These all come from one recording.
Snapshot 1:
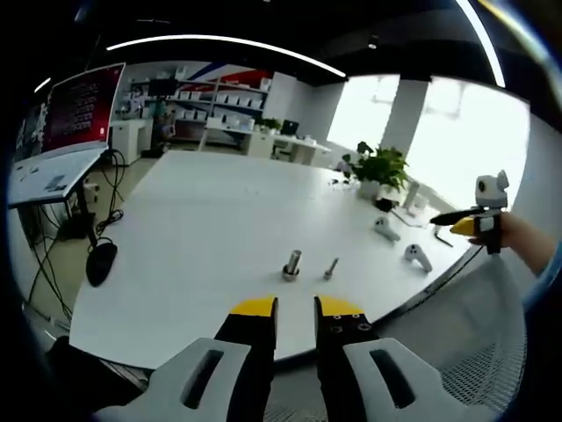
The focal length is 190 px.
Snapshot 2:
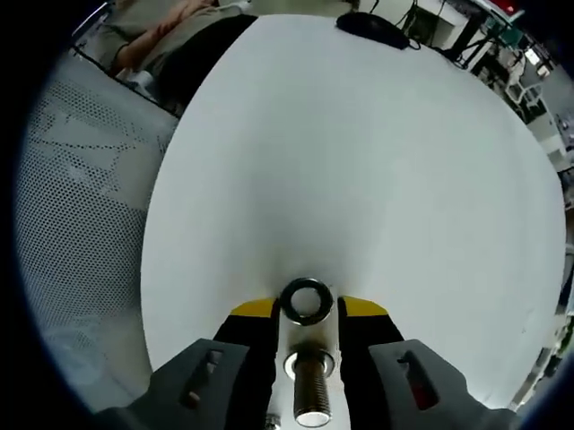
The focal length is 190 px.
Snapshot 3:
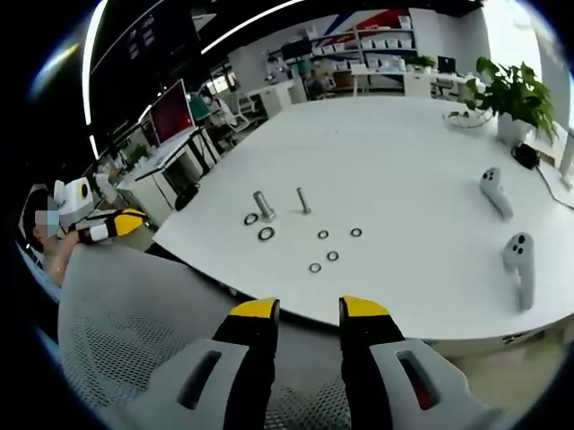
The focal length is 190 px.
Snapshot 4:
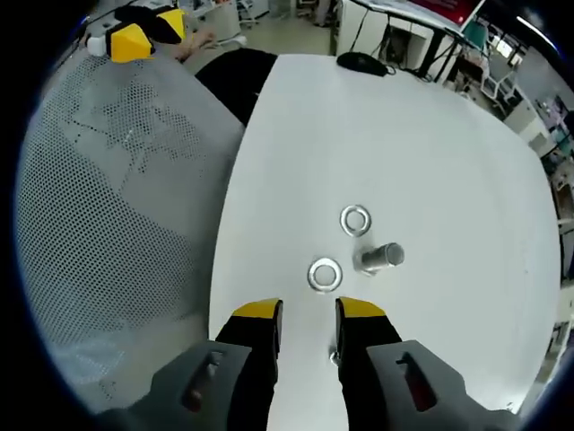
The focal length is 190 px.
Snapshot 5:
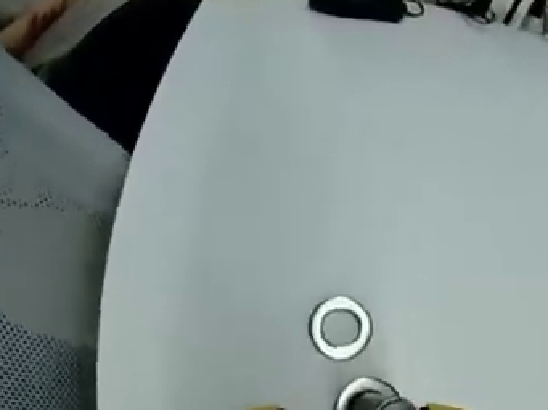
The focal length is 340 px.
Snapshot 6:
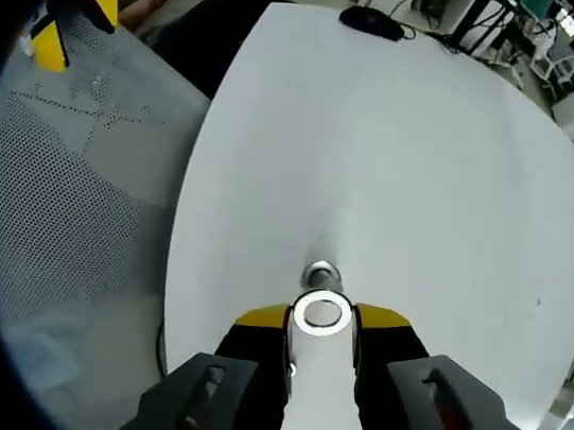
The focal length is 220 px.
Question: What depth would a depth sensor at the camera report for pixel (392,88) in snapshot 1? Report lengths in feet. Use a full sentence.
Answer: Judging by eye, pixel (392,88) in snapshot 1 is 8.0 feet from the camera.

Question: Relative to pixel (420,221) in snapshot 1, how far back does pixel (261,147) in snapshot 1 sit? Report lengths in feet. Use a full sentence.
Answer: Pixel (261,147) in snapshot 1 is farther from the camera than pixel (420,221) in snapshot 1 by 6.1 feet.

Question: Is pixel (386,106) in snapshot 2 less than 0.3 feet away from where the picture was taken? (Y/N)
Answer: N.

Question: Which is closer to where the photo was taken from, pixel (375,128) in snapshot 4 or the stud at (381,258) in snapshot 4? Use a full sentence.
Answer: Pixel (375,128) in snapshot 4 and the stud at (381,258) in snapshot 4 differ in depth, and the closer of them is the stud at (381,258) in snapshot 4.

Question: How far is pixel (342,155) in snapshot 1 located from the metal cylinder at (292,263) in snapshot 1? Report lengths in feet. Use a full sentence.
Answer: The actual distance between pixel (342,155) in snapshot 1 and the metal cylinder at (292,263) in snapshot 1 is close to 12.3 feet.

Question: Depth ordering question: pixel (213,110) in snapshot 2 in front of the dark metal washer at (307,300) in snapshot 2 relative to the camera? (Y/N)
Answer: N.

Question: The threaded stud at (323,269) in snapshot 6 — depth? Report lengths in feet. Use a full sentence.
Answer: In camera coordinates, the threaded stud at (323,269) in snapshot 6 has a depth of 0.7 feet.

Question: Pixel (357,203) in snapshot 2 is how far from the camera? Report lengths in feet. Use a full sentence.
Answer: The camera is separated from pixel (357,203) in snapshot 2 by 0.4 feet.

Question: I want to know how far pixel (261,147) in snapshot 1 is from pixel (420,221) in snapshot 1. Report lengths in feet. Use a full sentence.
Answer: Pixel (420,221) in snapshot 1 lies at a distance from pixel (261,147) in snapshot 1 of about 8.5 feet.

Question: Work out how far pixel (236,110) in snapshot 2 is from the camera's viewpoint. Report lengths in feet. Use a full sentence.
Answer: From where the picture was taken, pixel (236,110) in snapshot 2 is about 0.5 feet away.

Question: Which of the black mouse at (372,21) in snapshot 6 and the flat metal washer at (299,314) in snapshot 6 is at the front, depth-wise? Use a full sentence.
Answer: Comparing the black mouse at (372,21) in snapshot 6 and the flat metal washer at (299,314) in snapshot 6, the smaller distance from the camera belongs to the flat metal washer.

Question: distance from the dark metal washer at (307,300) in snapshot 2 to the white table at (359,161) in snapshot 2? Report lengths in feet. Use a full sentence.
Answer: The white table at (359,161) in snapshot 2 lies at a distance from the dark metal washer at (307,300) in snapshot 2 of about 0.4 feet.

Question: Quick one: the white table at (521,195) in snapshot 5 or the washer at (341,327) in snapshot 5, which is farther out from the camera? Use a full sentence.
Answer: Of the washer at (341,327) in snapshot 5 and the white table at (521,195) in snapshot 5, the one with the larger depth is the white table.

